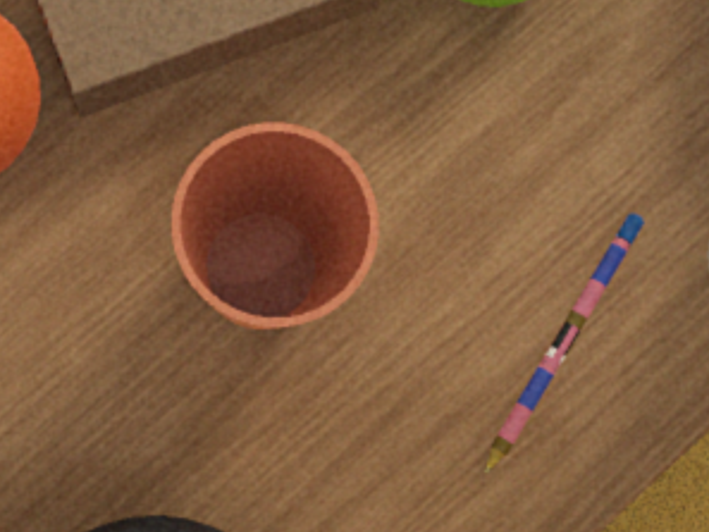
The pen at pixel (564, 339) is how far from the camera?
27.4 inches
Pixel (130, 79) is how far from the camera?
26.2 inches
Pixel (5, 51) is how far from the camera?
25.1 inches
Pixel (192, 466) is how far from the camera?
26.8 inches
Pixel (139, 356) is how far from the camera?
27.0 inches
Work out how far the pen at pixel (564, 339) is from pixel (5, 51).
9.7 inches
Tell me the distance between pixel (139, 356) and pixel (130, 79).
4.4 inches
